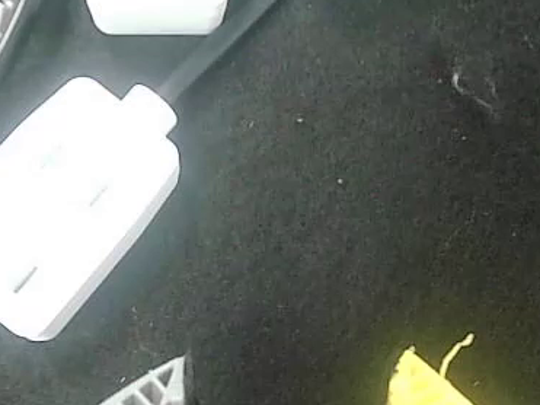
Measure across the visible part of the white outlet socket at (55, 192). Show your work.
Real size: about 3.2 cm
Opposite edges: (0, 145), (125, 252)
Size in the image = sqrt((125 - 0)^2 + (252 - 145)^2) = 165 px
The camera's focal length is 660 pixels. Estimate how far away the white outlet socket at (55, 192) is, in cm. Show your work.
Depth = focal length * real size / size in the image = 660 * 3.2 / 165 = 12.8 cm
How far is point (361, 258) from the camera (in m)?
0.161
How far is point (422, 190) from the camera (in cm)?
16.5
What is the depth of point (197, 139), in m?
0.160
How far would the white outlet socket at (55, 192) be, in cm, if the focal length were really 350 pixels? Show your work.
Depth = focal length * real size / size in the image = 350 * 3.2 / 165 = 6.8 cm
